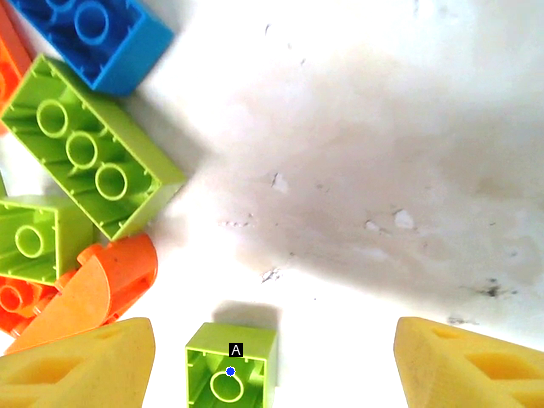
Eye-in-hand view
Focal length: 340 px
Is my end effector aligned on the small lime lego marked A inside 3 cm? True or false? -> False.
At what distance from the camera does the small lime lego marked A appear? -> 12 cm.
